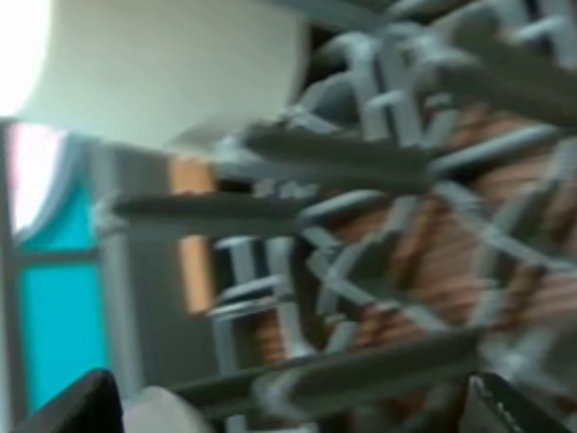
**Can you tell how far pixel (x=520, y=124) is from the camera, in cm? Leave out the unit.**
18.8

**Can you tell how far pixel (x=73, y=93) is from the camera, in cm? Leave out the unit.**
17.6

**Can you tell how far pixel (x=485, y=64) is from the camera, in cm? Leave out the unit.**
13.3

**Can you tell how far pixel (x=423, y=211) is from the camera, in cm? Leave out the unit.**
21.1

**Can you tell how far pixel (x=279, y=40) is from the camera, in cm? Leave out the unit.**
20.7

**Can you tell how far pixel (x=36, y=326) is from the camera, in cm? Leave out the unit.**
39.6

